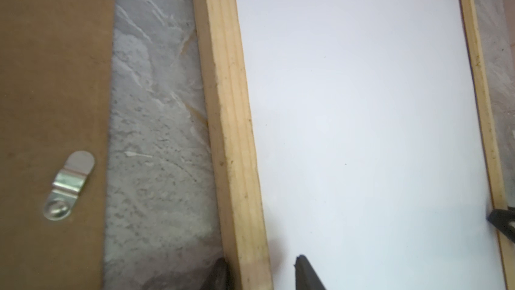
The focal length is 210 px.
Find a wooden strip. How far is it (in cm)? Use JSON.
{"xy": [244, 238], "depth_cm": 8.2}
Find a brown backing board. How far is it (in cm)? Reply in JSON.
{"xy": [45, 6], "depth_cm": 7.7}
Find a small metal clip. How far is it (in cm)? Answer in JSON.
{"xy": [67, 184], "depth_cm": 7.3}
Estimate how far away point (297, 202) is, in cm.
11.4
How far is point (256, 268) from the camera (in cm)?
8.3
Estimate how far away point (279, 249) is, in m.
0.11
